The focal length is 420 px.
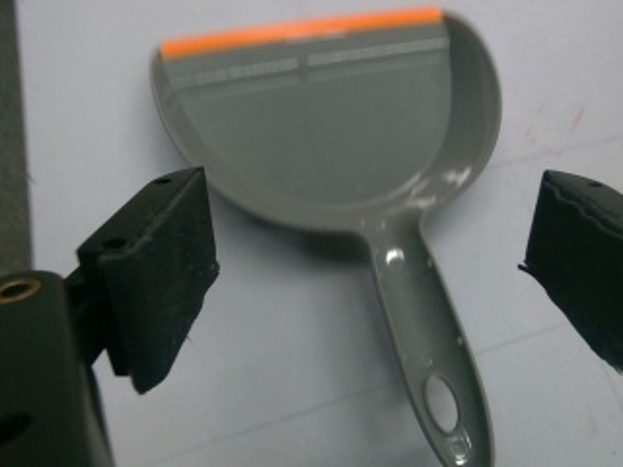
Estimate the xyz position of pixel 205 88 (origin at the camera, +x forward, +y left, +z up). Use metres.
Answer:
(0.242, 0.059, 0.081)

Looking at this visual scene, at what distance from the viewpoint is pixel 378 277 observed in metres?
0.19

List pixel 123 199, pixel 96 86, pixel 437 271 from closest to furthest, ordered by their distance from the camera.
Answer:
pixel 437 271, pixel 123 199, pixel 96 86

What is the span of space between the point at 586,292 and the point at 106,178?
0.22 meters

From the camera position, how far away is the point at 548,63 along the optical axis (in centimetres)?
25.9

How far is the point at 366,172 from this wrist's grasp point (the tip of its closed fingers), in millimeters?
126

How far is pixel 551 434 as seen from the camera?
18.4 centimetres

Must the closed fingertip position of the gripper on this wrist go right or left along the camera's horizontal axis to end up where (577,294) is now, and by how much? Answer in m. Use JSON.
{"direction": "right", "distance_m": 0.041}

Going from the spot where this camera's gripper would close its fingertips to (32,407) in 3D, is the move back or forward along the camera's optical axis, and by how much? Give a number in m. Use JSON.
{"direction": "back", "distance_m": 0.055}

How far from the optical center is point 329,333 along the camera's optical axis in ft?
0.65

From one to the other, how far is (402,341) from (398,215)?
67 mm

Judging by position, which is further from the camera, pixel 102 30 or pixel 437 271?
pixel 102 30

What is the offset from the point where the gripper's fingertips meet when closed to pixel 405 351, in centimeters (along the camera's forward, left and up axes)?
(6.9, -2.6, -5.4)

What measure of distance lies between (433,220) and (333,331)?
0.08m

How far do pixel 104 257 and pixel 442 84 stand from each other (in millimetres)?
233

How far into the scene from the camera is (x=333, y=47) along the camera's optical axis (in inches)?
10.07

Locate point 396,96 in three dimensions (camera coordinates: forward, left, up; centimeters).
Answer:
(24.7, -5.0, 8.1)

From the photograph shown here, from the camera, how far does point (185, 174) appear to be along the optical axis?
0.10 metres

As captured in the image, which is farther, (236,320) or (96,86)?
(96,86)

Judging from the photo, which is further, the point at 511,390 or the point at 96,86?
the point at 96,86

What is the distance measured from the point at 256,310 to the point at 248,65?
0.14 m

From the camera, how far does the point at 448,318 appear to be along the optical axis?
0.592 ft

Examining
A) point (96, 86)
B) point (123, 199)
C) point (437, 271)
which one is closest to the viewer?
point (437, 271)

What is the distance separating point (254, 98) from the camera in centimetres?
24.2

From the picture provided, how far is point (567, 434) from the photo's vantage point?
0.18 metres

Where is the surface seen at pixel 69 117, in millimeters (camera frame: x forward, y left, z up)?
(233, 127, 61)
